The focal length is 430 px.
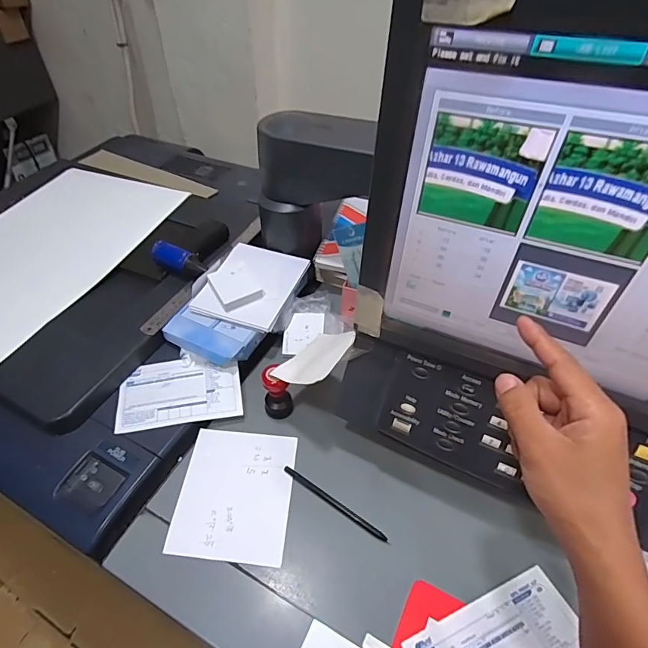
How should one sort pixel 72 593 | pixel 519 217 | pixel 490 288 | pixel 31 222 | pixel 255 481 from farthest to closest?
1. pixel 72 593
2. pixel 31 222
3. pixel 255 481
4. pixel 490 288
5. pixel 519 217

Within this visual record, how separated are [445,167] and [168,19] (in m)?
1.32

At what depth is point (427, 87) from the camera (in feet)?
0.95

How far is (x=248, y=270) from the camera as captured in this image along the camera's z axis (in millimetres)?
655

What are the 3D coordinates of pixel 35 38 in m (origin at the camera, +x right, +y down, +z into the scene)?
(-1.196, -1.172, 1.727)

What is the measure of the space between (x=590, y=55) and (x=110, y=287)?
2.124 ft

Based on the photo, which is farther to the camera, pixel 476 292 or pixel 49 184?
pixel 49 184

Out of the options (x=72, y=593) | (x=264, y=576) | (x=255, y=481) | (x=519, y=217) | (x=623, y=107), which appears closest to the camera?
(x=623, y=107)

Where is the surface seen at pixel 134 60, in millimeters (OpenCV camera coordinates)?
(-674, -928, 1507)

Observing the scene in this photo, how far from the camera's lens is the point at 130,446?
0.50 m

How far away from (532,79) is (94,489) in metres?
0.55

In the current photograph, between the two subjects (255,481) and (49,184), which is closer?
(255,481)

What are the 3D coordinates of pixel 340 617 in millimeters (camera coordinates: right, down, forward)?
(15, 285, 400)

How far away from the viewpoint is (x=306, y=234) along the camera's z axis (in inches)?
28.24

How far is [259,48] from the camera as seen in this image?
1.19 m

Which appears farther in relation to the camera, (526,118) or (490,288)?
(490,288)

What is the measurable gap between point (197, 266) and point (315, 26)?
1.08 meters

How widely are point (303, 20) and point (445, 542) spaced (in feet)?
4.69

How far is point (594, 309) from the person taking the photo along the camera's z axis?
12.95 inches

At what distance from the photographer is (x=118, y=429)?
51.0 cm

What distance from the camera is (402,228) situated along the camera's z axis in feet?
1.17

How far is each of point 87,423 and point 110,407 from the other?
33mm

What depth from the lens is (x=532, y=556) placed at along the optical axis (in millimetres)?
444
